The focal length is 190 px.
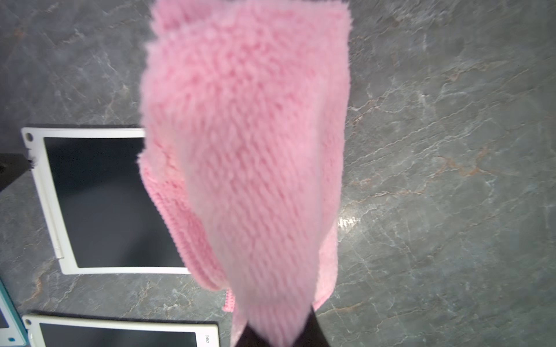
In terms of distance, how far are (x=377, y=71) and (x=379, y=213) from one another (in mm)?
125

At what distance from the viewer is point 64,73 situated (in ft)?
0.609

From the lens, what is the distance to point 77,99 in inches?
7.47

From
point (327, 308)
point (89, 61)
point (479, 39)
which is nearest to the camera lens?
point (479, 39)

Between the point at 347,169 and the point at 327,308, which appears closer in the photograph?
the point at 347,169

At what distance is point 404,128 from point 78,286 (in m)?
0.395

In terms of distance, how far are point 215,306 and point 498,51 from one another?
35.9cm

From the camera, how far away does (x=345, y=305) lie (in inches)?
8.66

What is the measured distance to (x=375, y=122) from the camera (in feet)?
0.589

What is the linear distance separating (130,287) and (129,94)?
20.3 cm

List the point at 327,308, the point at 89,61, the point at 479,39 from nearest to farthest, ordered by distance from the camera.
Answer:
1. the point at 479,39
2. the point at 89,61
3. the point at 327,308

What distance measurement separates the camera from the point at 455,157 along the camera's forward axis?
0.183 meters

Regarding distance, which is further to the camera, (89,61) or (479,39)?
(89,61)

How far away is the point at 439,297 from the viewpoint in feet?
0.697

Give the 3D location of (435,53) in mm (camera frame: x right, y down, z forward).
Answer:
(135, -94, 166)

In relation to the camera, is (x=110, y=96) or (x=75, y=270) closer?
(x=110, y=96)

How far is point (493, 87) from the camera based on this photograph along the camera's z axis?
169 millimetres

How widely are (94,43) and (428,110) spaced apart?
310 millimetres

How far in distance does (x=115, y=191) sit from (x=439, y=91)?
326 mm

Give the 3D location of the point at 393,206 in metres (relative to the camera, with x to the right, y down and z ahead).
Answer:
(0.116, 0.033, 0.195)

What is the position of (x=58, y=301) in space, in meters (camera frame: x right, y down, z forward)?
(-0.268, 0.149, 0.239)

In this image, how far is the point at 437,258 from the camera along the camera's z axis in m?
0.204

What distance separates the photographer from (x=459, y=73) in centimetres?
16.8
